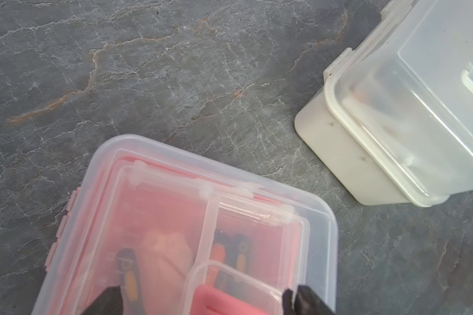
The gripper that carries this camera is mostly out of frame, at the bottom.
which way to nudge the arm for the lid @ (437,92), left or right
right
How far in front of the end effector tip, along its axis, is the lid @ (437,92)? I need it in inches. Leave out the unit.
5.2
